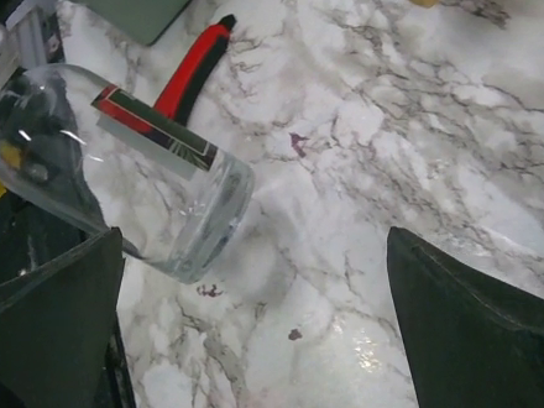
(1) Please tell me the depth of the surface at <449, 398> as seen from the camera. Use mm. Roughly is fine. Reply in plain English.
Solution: The estimated depth of the surface at <449, 398> from the camera is 97 millimeters.
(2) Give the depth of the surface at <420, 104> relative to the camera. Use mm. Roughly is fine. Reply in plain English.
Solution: The depth of the surface at <420, 104> is 343 millimeters.
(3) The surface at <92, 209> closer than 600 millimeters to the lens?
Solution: Yes.
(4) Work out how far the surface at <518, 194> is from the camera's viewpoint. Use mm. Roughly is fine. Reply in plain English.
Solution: The surface at <518, 194> sits 288 millimeters from the camera.
